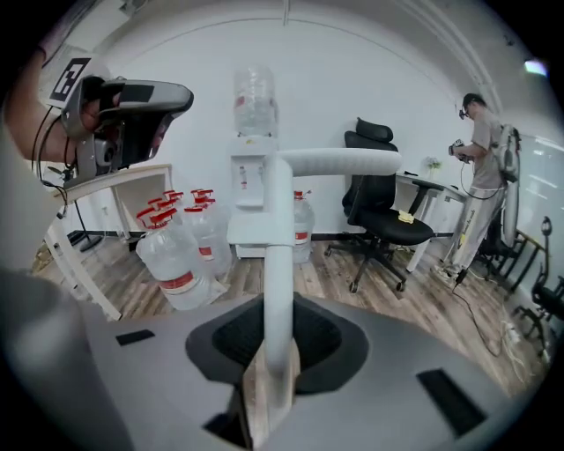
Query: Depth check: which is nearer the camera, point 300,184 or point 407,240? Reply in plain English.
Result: Should be point 407,240.
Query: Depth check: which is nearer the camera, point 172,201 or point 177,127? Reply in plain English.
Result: Should be point 172,201.
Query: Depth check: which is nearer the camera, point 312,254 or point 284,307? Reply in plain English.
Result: Should be point 284,307.
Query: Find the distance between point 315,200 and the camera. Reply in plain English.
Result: Its depth is about 1.101 m.
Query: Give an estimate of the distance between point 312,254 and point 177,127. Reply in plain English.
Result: Approximately 1.501 m.
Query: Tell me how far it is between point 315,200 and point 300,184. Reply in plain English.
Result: ~0.184 m
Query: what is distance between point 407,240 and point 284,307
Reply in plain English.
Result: Straight line: 0.774 m.
